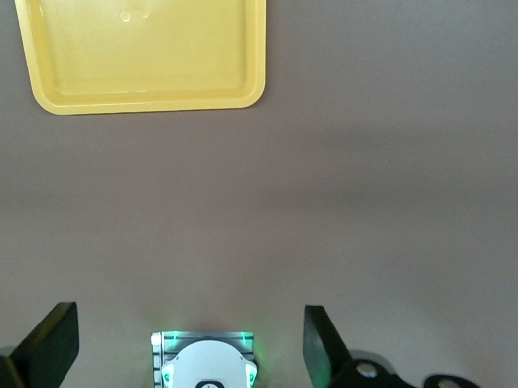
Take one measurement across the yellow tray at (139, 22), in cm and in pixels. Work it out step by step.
Real span ≈ 33.6 cm
Opposite edges: (19, 23), (265, 23)
Span in pixels = 265 - 19 = 246 px
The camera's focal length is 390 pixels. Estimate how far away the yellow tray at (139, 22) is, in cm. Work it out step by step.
Distance = focal length * real span / span in pixels = 390 * 33.6 / 246 = 53.3 cm
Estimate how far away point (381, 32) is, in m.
0.56
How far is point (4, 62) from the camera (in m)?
0.56
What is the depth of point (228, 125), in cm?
59.7
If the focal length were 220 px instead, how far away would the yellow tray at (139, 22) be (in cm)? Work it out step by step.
Distance = focal length * real span / span in pixels = 220 * 33.6 / 246 = 30.0 cm
